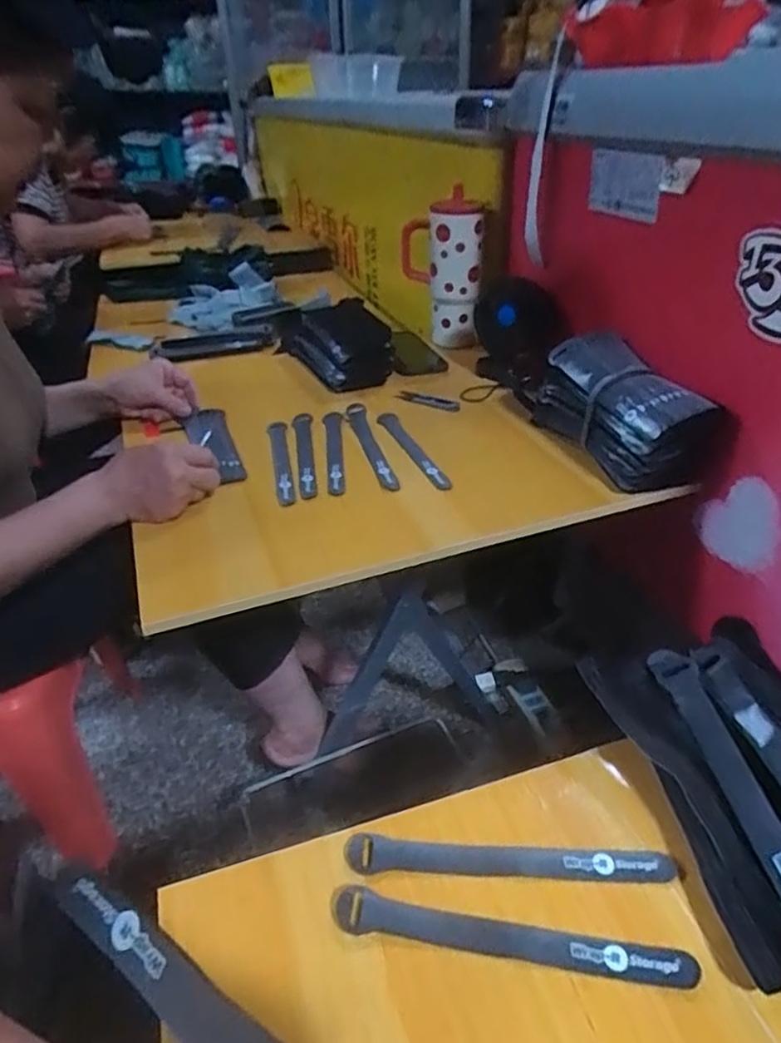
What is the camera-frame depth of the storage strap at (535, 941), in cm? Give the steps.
Opposite edges: (331, 907), (700, 970)
Actual size parallel to the image plane ≈ 21.1 cm
Size in the image = √((700 − 331)² + (970 − 907)²) = 374 px
Focal length ≈ 640 px
Depth = focal length × actual size / size in the image = 640 × 21.1 / 374 = 36.1 cm
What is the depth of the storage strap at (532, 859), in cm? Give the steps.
Opposite edges: (344, 853), (677, 865)
Actual size parallel to the image plane ≈ 20.7 cm
Size in the image = √((677 − 344)² + (865 − 853)²) = 333 px
Depth = focal length × actual size / size in the image = 640 × 20.7 / 333 = 39.8 cm
